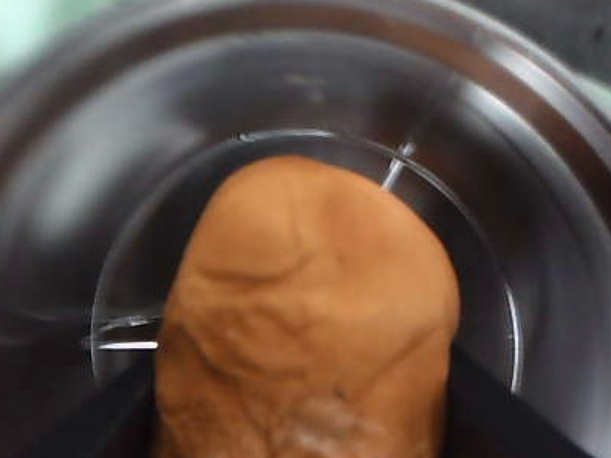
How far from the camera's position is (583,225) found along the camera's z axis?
0.419 feet

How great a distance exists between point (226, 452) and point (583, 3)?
0.734 feet

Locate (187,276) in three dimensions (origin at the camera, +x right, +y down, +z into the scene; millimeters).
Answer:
(-17, 7, 102)

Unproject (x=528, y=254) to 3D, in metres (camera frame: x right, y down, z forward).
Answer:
(0.044, 0.005, 0.139)

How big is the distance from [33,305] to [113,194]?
0.028 metres

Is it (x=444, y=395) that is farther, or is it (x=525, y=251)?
(x=525, y=251)

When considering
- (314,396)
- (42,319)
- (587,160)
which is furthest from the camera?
(42,319)

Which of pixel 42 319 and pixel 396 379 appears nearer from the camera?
pixel 396 379

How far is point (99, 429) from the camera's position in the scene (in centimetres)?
9.1

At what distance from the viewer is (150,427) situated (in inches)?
3.88

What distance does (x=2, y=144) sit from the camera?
0.139m

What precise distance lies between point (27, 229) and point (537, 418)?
4.10 inches

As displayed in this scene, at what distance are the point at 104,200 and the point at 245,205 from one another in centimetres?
5.9

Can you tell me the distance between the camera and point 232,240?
0.102 metres

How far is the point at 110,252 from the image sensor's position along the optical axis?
15.8cm

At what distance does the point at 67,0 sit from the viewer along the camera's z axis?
0.565 feet

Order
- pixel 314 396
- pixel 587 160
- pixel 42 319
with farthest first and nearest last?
pixel 42 319
pixel 587 160
pixel 314 396

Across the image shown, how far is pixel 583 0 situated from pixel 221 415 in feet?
0.727

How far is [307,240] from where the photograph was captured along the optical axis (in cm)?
10.0

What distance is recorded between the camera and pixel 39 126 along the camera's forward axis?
0.464 ft

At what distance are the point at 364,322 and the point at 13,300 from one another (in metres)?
0.080

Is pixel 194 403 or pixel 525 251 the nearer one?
pixel 194 403

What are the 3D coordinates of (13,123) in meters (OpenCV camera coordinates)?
(-0.059, -0.021, 0.140)
